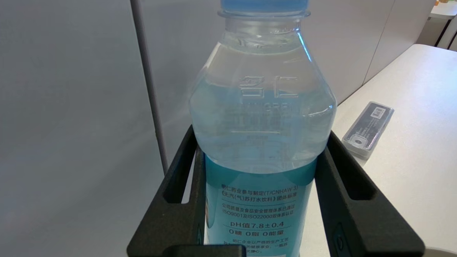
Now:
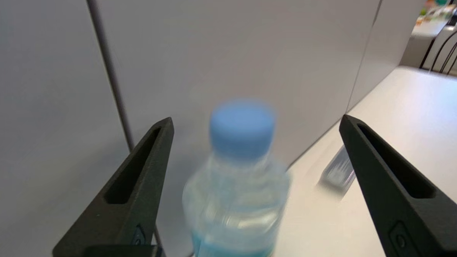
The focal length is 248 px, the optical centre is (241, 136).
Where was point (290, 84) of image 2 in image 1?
[318, 28]
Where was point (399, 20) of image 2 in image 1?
out of view
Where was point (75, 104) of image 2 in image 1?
out of view
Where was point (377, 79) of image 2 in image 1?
[396, 50]
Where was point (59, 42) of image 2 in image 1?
out of view
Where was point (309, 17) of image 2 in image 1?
out of view
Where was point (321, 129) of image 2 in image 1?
[340, 95]
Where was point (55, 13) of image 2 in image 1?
out of view
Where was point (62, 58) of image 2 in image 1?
out of view
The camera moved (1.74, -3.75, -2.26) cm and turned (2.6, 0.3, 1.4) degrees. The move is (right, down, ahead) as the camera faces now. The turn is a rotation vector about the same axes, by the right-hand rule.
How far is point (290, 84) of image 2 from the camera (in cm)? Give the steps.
Same point in image 1: (318, 28)
Lens distortion: small
Without the rotation = (318, 28) rotated by (-2.6, -0.3, -1.4) degrees = (313, 40)
Parallax in y = 40 - 84 = -44 px
Pixels from centre = 40 - 136 = -96 px
Depth = (focal length · move down - pixels from centre · move ahead) / parallax = (248 · (-3.75) - (-96) · (-2.26)) / (-44) = (-930 - 216.96) / (-44) = -1146.96 / (-44) = 26.1 cm
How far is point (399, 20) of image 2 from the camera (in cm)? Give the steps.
Same point in image 1: out of view, so can't triangulate
Estimated depth ≈ 48.8 cm
